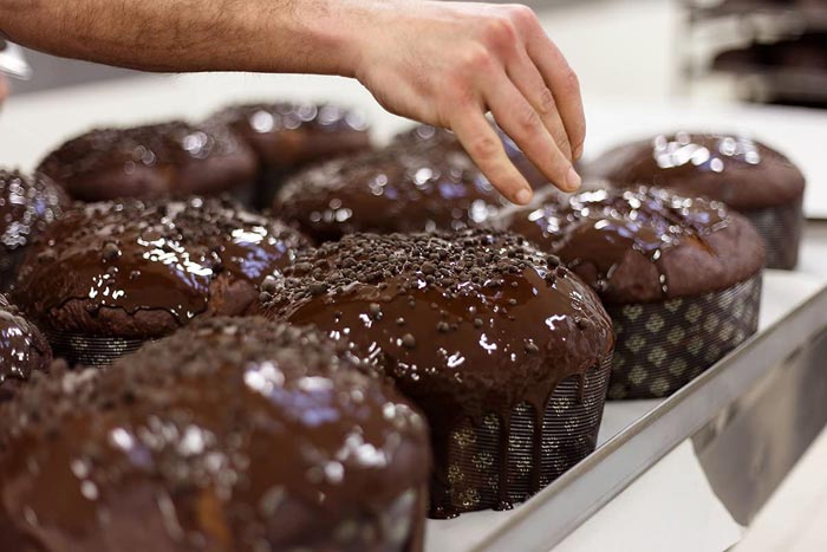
How much distance separates the camera from the polka dot paper wrapper at column 554, row 456?
The polka dot paper wrapper at column 554, row 456 sits about 36.1 in away.
How much distance separates the camera from the dark brown cake at column 468, row 349?
The dark brown cake at column 468, row 349 sits about 34.3 in away.
How much distance separates the camera from the point at column 141, row 460?
The point at column 141, row 460 sits about 28.4 in away.
How much distance separates the camera from the point at column 226, row 466?
The point at column 226, row 466 sits about 28.3 in away.
How much distance separates the camera from the point at column 90, row 393?
The point at column 90, row 393 sits about 29.9 in away.
